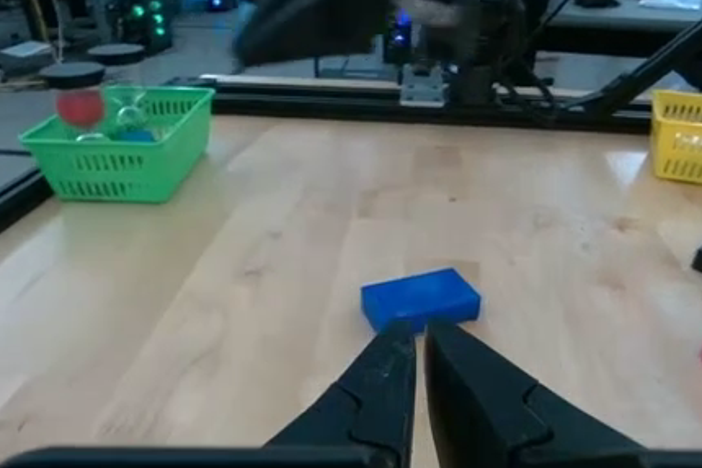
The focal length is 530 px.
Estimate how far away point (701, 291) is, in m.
0.336
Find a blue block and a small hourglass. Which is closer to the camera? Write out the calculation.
Blue block: at (425, 295), depth ~ 30.2 cm
Small hourglass: at (74, 79), depth ~ 39.6 cm
Comparison: 30.2 < 39.6
Closer to the camera: blue block
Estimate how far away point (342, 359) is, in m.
0.280
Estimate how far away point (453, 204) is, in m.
0.435
